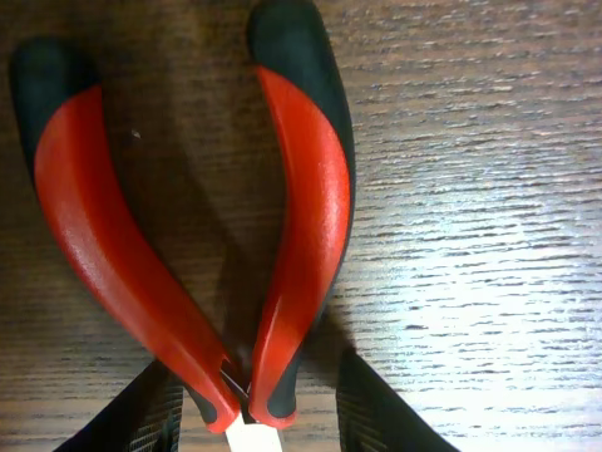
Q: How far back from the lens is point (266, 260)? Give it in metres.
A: It's 0.083 m away.
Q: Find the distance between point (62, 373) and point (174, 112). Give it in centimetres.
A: Around 7.1 cm.
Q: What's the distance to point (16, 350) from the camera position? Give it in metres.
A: Roughly 0.089 m from the viewpoint.
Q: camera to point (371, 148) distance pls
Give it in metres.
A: Somewhere near 0.074 m.
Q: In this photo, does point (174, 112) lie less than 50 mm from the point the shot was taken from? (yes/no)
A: No
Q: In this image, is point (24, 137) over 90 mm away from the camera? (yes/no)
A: No
